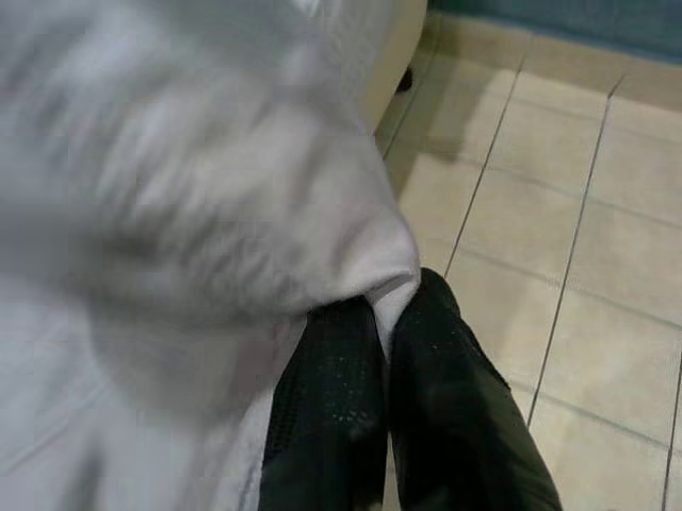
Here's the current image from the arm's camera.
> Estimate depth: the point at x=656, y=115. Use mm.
Approximately 953 millimetres
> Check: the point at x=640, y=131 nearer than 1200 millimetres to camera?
Yep
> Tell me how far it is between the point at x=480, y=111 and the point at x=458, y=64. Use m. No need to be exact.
Approximately 0.14 metres
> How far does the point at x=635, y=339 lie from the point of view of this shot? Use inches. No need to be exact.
Approximately 31 inches
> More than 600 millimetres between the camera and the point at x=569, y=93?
Yep
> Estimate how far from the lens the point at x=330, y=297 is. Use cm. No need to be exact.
Approximately 7 centimetres
